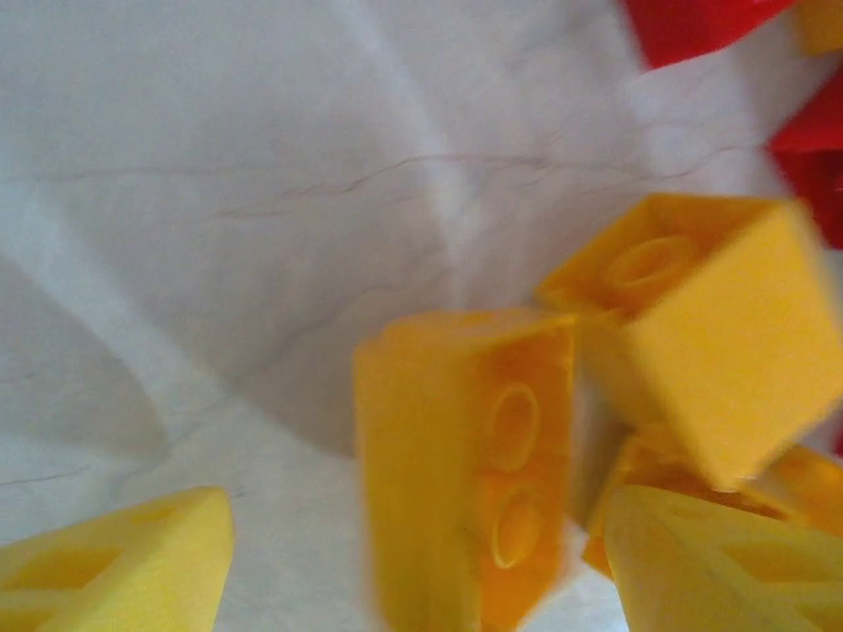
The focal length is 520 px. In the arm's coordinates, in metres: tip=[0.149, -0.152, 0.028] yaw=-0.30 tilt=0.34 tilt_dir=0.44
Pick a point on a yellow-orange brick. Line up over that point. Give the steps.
Yellow-orange brick: pixel (461, 461)
Spot straight below the gripper: (399, 471)
Offset right in the image ≈ 0.001 m
Offset up in the image ≈ 0.020 m
Image right, in the arm's axes = (cos(yaw), sin(yaw)) = (cos(-0.30), sin(-0.30)) = (0.955, -0.296)
Image up, in the arm's axes = (-sin(yaw), cos(yaw)) = (0.296, 0.955)
Move = offset right * image right + offset up * image up = 0.001 * (0.955, -0.296) + 0.020 * (0.296, 0.955) = (0.007, 0.019) m
Target = tip + move = (0.149, -0.152) + (0.007, 0.019) = (0.156, -0.133) m
Distance to move = sqrt(0.007^2 + 0.019^2) = 0.02025 m
Lined up before moving (within 0.02 m)? 0.02025 >= 0.02, so no
